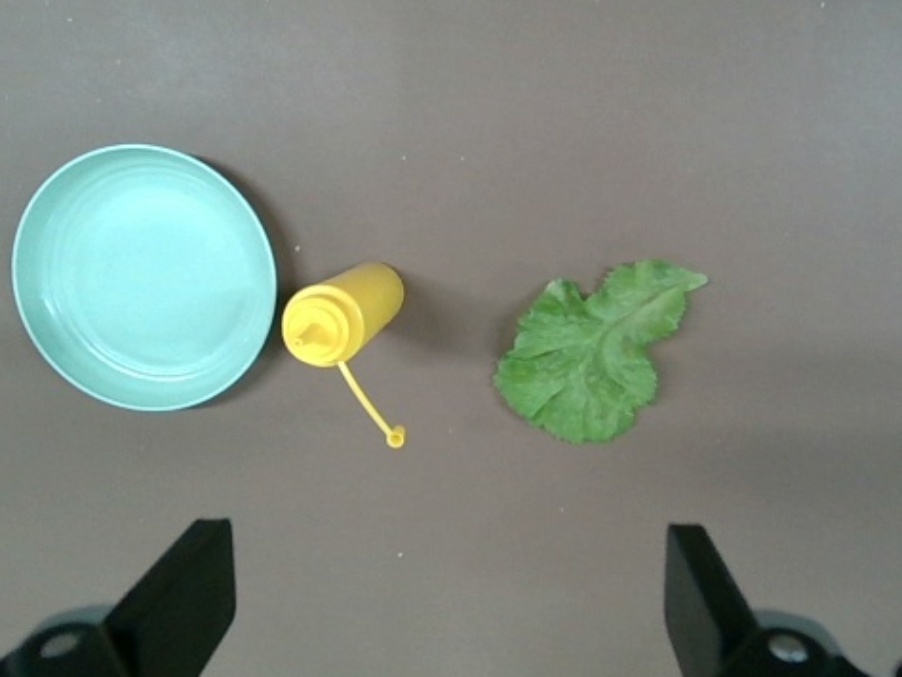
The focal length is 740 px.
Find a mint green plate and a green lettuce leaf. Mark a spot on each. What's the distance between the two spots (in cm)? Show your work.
Mint green plate: pixel (143, 270), depth ≈ 55.7 cm
Green lettuce leaf: pixel (579, 375), depth ≈ 54.9 cm
Gap across the image ≈ 33.9 cm
Depth gap = 55.7 − 54.9 = 0.8 cm
Total distance = √(gap across the image² + depth gap²) = √(33.9² + 0.8²) = 33.9 cm
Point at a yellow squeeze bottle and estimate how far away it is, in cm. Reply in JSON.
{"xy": [337, 312], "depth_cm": 40.8}
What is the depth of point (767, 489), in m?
0.566
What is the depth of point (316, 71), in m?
0.536
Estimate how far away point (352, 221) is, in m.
0.551
